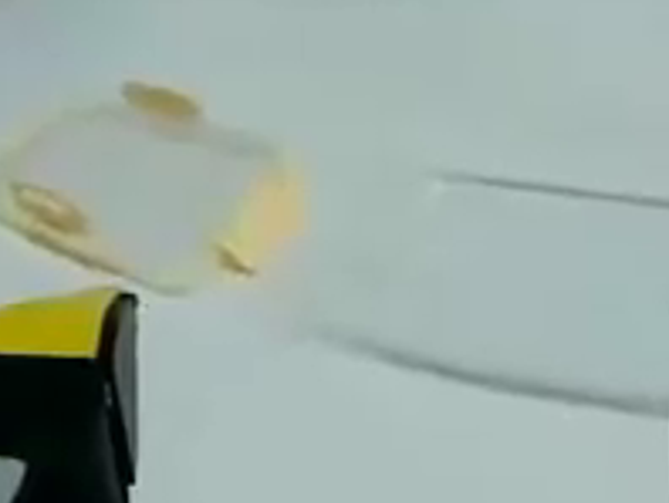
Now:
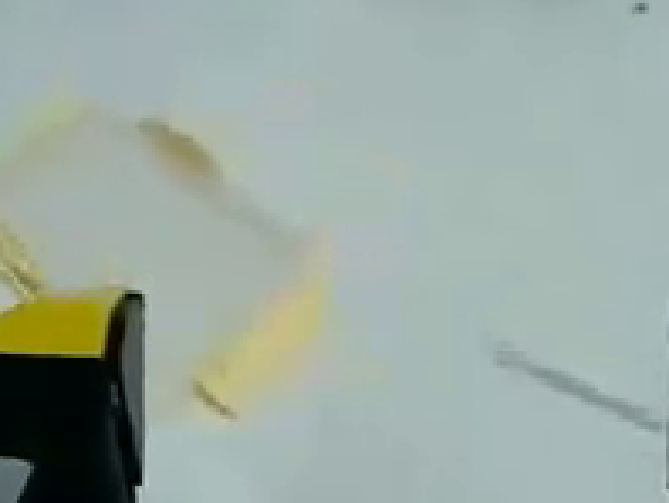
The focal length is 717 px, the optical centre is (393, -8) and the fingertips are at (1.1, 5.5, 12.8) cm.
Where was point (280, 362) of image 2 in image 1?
[273, 228]
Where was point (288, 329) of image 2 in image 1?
[279, 204]
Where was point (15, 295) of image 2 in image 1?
[42, 248]
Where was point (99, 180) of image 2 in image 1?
[95, 148]
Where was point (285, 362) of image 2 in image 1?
[277, 228]
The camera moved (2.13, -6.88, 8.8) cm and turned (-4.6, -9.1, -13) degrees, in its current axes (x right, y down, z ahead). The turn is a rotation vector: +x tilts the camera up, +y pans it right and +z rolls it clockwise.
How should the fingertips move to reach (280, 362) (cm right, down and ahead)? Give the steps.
Same point in image 1: (273, 228)
Lens distortion: too large to triangulate
Depth by eye ≈ 25.1 cm
Right of the camera ≈ -4.4 cm
Down from the camera ≈ 14.5 cm
From the fingertips = (right, down, depth) - fingertips = (-4.4, 14.5, 25.1) - (1.1, 5.5, 12.8) = (-5.5, 9.0, 12.3) cm
Is that point where the fingertips would close? no
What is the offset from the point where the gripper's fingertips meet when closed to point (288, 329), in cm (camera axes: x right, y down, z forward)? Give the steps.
Same point in image 1: (279, 204)
Lens distortion: too large to triangulate
Depth by eye ≈ 26.5 cm
Right of the camera ≈ -4.2 cm
Down from the camera ≈ 13.6 cm
From the fingertips = (right, down, depth) - fingertips = (-4.2, 13.6, 26.5) - (1.1, 5.5, 12.8) = (-5.3, 8.1, 13.7) cm
Is that point where the fingertips would close? no
